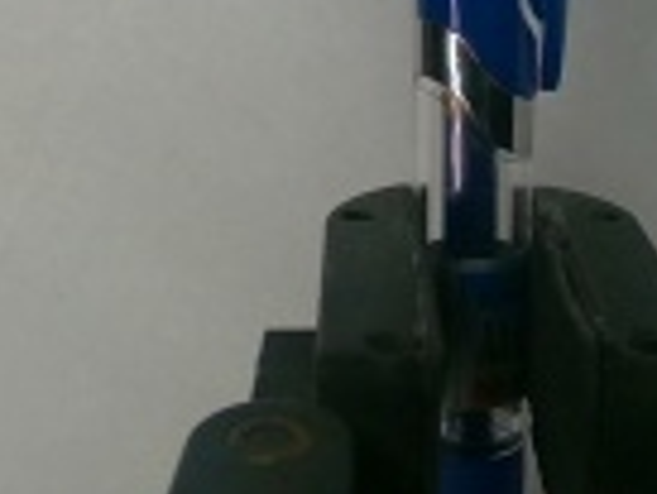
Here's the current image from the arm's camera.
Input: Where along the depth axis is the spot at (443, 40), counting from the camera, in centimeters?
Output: Roughly 9 cm.
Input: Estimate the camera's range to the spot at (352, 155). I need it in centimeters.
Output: I'd say 14 cm.
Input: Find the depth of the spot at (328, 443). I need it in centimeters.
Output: Roughly 7 cm.
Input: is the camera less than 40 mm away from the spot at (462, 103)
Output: nope
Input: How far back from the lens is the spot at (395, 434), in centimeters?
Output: It's 8 cm away.
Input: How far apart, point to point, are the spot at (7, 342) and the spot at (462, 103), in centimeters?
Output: My estimate is 10 cm.
